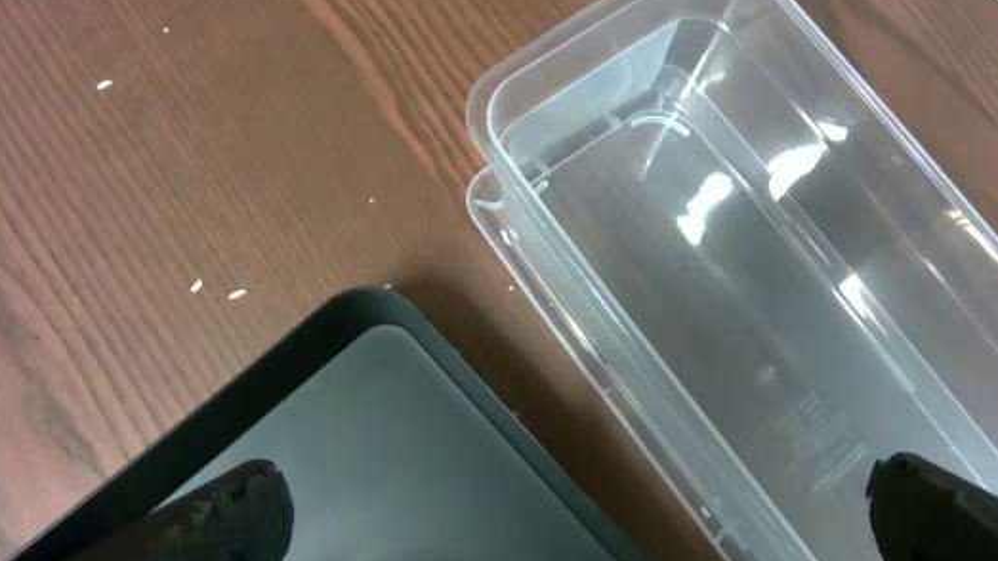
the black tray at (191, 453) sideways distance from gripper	15.7 cm to the left
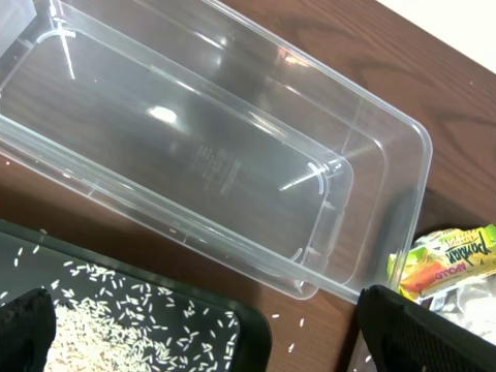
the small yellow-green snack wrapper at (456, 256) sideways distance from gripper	24.2 cm to the right
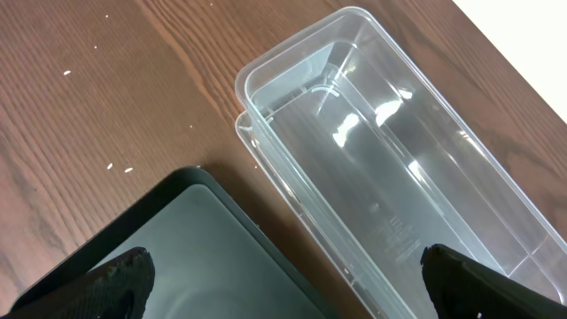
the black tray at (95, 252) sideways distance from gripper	16.8 cm to the left
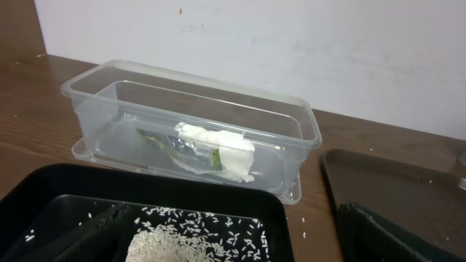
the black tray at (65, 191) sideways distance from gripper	19.3 cm to the left
